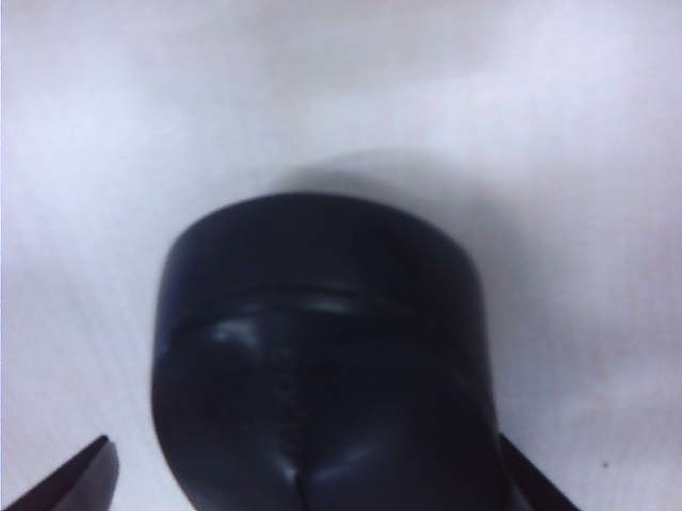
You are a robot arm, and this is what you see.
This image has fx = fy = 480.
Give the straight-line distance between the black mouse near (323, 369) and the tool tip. 1.1 in
